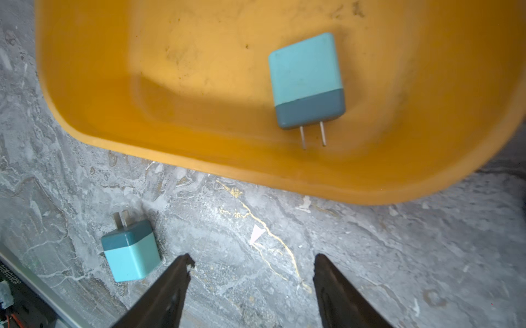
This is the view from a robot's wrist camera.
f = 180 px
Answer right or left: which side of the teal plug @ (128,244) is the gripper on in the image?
right
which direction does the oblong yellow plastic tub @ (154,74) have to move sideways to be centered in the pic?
right
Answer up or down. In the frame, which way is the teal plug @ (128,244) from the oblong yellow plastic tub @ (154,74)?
down
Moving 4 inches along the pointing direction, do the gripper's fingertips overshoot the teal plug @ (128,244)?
Yes.
